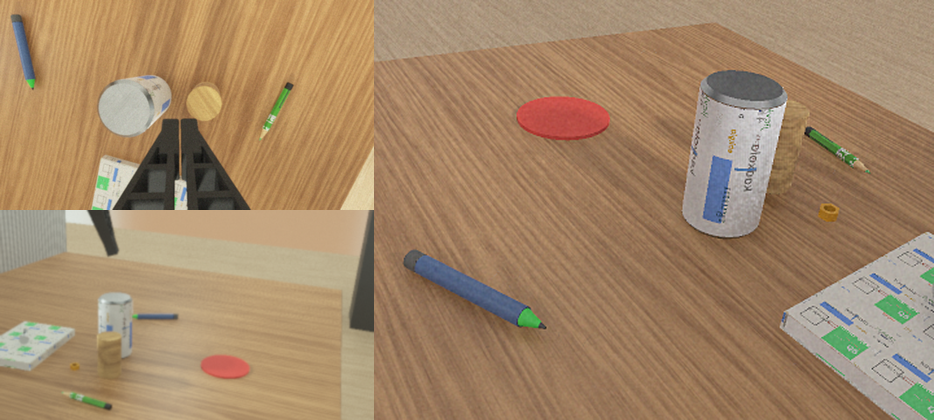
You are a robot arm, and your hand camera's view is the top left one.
### If I'm looking through this camera, how far away is the cylinder at <203, 101>?
29.9 centimetres

### If I'm looking through this camera, how far away is the pencil at <276, 109>?
35.6 centimetres

### If I'm looking through this camera, how far away is the marker at <23, 49>?
38.0 centimetres

### If I'm looking through this camera, how far away is pixel <27, 20>?
38.5 centimetres

### If I'm looking through this camera, how far away is pixel <332, 158>?
37.0 centimetres

### If I'm looking through this camera, how far away is the can at <133, 104>?
26.2 centimetres

### Estimate the camera's range to pixel <71, 129>.
40.8 centimetres

### How much is the distance from the can at <133, 104> to pixel <254, 180>?
24.4 centimetres

